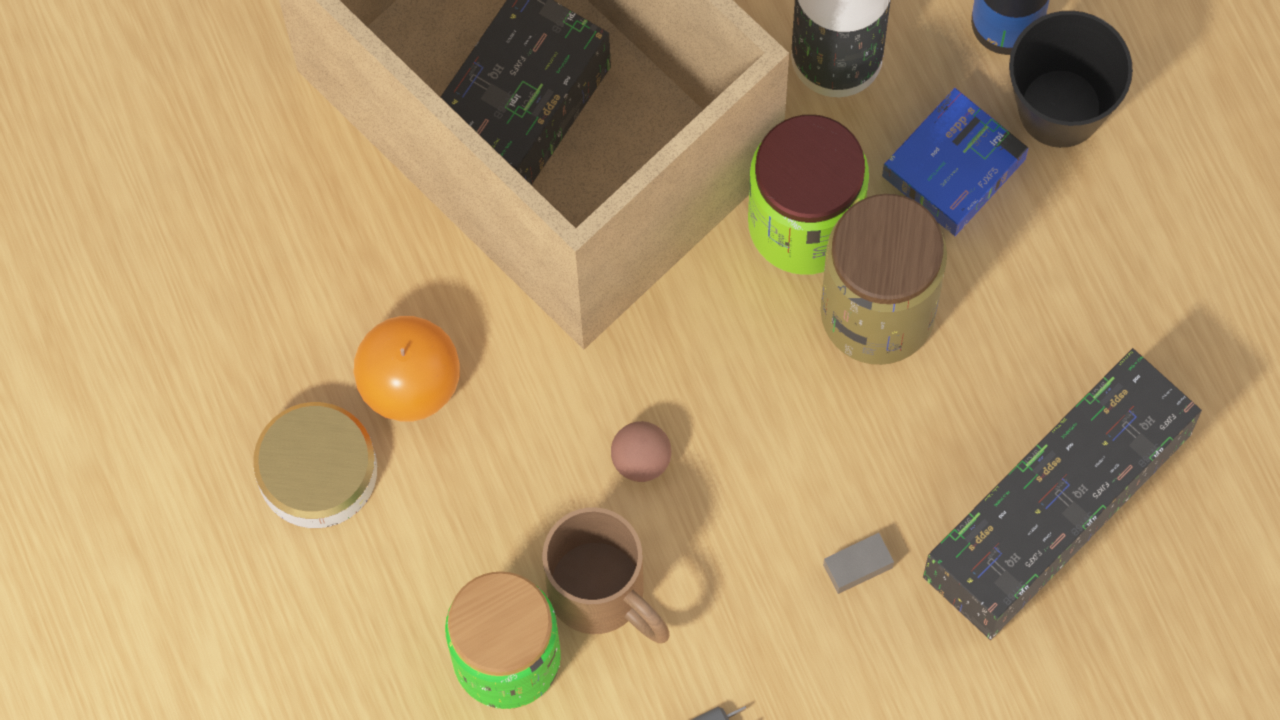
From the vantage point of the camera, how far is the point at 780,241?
276.3 centimetres

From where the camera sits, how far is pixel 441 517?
2.77 metres

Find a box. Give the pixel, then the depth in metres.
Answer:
(955, 161), 2.819 metres

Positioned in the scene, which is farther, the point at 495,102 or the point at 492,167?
the point at 495,102

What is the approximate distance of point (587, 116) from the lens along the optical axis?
285.8cm

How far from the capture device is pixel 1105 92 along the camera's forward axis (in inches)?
111.76

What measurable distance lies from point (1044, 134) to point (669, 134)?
0.27 metres

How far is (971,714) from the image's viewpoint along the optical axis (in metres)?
2.73

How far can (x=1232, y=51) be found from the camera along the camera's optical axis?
113.01 inches

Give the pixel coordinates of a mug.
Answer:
(598, 575)

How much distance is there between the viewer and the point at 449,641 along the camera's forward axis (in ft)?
8.70

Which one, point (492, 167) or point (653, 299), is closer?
point (492, 167)

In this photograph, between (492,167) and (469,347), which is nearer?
(492,167)

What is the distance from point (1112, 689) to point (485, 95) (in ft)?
1.99

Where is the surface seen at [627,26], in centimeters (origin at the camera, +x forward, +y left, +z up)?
(285.3, 0.9, 24.2)

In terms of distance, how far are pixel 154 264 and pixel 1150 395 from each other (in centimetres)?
71.8

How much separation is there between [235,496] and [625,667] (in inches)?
11.91

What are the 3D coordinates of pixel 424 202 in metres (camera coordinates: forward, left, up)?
(2.844, 0.156, 0.114)

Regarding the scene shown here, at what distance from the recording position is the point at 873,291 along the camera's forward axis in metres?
2.66
